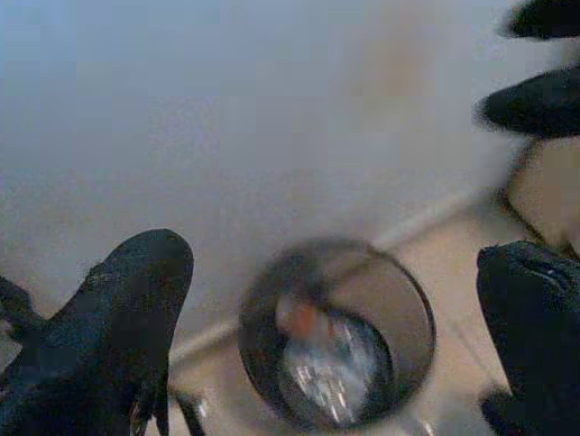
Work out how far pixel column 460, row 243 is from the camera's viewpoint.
0.881 m
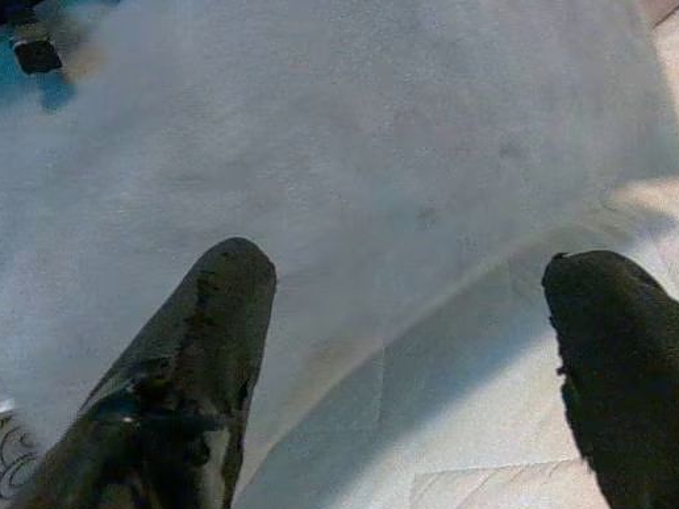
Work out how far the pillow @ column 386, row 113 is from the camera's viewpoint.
0.219 m
